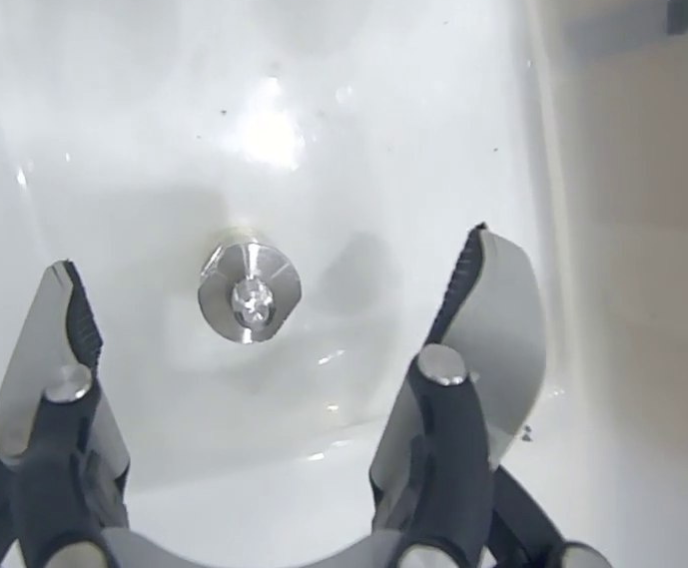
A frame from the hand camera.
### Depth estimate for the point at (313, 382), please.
17.5 cm

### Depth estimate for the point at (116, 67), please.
13.5 cm

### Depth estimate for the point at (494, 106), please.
16.7 cm

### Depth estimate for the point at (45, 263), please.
14.3 cm

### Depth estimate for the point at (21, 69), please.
12.8 cm

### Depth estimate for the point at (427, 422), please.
8.2 cm

